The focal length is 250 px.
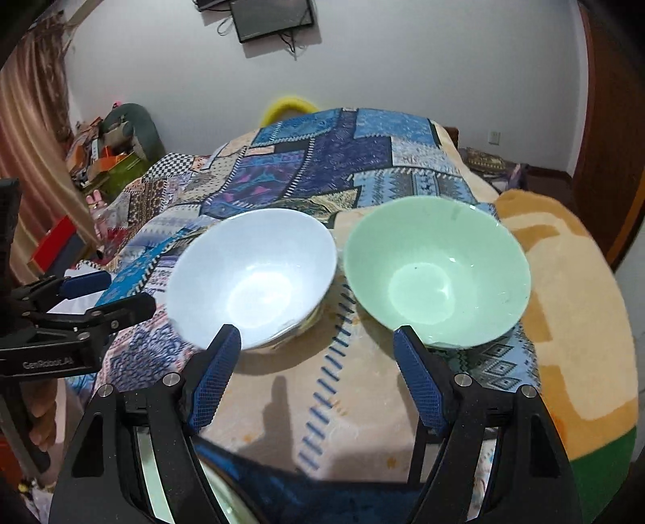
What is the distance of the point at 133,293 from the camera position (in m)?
0.279

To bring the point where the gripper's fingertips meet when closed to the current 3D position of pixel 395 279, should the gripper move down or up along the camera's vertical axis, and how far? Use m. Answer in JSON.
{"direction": "up", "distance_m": 0.026}

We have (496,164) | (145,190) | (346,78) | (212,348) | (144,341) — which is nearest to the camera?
(212,348)

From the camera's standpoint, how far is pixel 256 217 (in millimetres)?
231

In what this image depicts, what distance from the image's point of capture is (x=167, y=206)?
2.516 ft

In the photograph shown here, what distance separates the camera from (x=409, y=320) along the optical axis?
0.588ft

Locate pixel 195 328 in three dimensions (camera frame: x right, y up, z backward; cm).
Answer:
(-9.0, -4.5, -16.8)

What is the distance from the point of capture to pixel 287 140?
60.0cm

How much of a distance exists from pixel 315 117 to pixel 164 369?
2.218 feet

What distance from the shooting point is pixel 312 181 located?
1.535 ft

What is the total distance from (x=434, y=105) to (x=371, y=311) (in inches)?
58.11

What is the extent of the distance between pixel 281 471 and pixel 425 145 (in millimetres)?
566

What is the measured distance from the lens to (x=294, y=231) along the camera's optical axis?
0.218 m

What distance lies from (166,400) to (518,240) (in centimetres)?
28.2

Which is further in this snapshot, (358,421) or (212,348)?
(358,421)

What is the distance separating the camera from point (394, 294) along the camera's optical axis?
0.199 meters

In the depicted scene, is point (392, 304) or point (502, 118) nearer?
point (392, 304)

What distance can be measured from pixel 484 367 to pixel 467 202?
0.819 feet

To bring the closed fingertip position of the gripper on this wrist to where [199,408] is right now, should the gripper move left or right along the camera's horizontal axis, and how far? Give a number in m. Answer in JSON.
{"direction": "left", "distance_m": 0.038}

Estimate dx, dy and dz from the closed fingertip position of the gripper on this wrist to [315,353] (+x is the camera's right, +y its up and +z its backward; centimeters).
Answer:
(-0.1, -2.4, -4.1)

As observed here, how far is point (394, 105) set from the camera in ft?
3.686

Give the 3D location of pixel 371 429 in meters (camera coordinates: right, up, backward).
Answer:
(0.034, -0.097, -0.124)

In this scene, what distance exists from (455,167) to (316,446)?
1.513ft

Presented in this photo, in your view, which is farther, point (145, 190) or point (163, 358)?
point (145, 190)

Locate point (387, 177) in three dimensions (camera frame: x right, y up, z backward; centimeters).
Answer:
(11.3, 14.2, -36.6)

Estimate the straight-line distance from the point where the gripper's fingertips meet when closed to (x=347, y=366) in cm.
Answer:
4.8

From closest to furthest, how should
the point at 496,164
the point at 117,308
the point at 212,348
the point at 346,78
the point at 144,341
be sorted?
the point at 212,348
the point at 117,308
the point at 144,341
the point at 496,164
the point at 346,78
